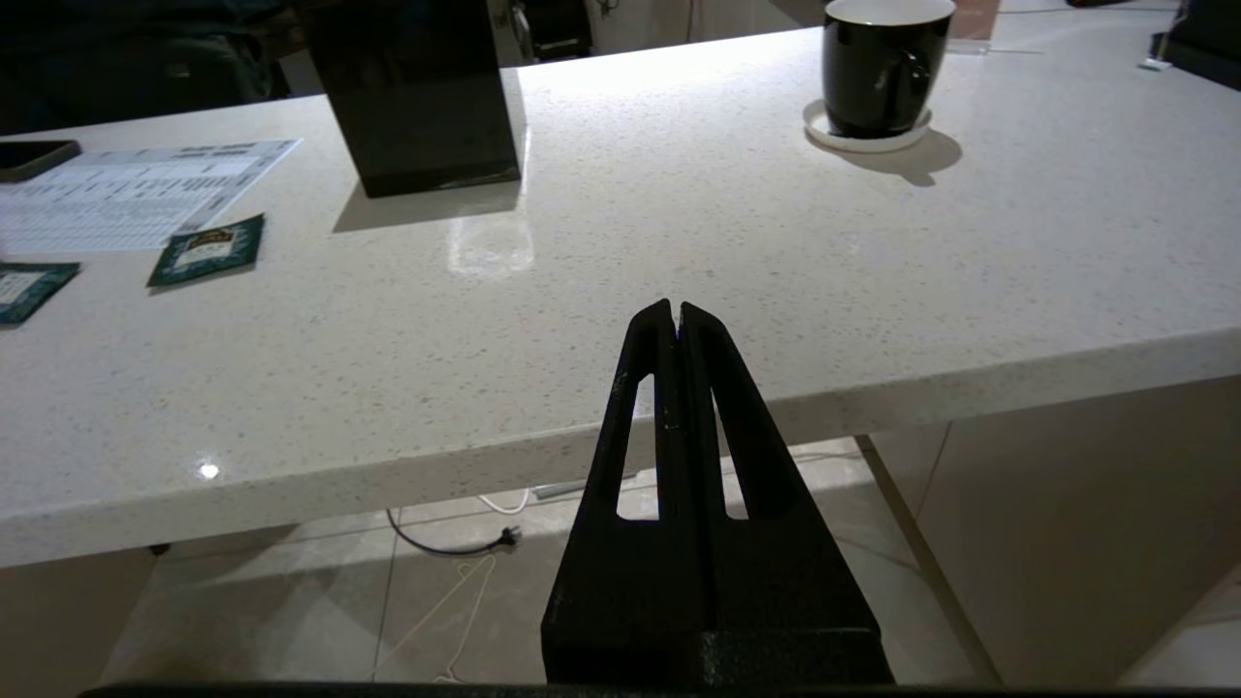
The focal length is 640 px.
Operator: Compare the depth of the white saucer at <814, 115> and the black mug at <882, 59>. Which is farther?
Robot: the white saucer
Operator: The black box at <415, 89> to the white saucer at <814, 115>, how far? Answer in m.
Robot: 0.34 meters
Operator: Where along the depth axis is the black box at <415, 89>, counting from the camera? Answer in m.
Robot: 0.48 meters
